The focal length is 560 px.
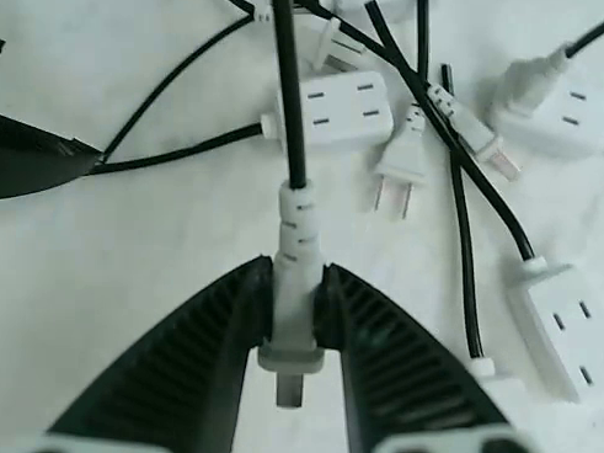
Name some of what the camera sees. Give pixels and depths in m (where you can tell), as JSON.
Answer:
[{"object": "loose white plug", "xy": [402, 164], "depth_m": 0.237}, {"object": "white rectangular outlet socket", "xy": [331, 111], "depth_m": 0.233}, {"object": "black cord", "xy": [283, 63]}, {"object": "side socket", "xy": [556, 118], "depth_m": 0.240}, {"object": "white table", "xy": [65, 25], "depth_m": 0.268}]

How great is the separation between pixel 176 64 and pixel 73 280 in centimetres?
10.9

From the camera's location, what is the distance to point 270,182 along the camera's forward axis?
0.818 feet

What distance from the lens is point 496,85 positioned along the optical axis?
25.9cm

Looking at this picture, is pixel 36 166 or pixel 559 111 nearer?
pixel 36 166

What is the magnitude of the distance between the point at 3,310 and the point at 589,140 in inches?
10.15

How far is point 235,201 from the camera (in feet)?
0.81

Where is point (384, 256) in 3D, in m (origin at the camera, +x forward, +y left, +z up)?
(0.242, -0.036, -0.013)

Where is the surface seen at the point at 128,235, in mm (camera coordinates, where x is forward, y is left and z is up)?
(244, 75, -4)

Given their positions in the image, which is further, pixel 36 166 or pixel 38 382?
pixel 38 382

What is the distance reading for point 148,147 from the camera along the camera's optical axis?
0.831ft

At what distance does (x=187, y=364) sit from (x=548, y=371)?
177 mm

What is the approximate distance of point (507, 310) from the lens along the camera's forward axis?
237mm

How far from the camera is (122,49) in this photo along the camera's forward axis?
265 millimetres

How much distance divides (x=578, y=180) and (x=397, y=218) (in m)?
0.08

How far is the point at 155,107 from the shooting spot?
0.26 meters

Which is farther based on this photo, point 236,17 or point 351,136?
point 236,17

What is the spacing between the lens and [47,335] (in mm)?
234
